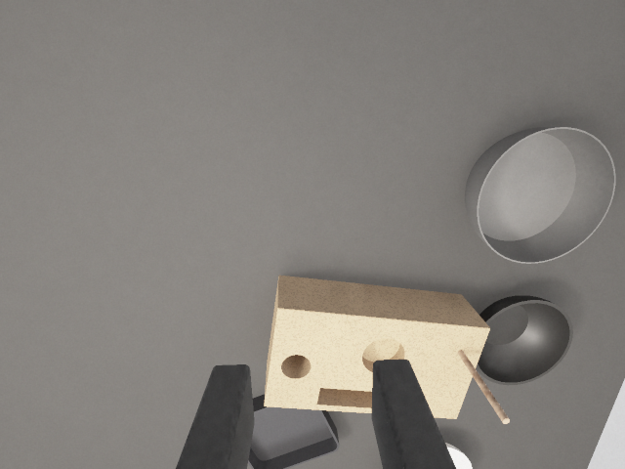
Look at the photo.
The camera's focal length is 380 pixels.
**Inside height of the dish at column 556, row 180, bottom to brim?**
Roughly 0.033 meters

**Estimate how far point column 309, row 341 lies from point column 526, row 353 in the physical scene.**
Roughly 0.227 meters

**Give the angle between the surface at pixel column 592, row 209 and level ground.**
Roughly 84°

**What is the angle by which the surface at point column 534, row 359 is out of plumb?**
Roughly 26°

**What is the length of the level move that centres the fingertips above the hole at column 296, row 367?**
Roughly 0.133 meters

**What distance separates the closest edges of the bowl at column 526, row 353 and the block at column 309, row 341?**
Roughly 0.004 meters

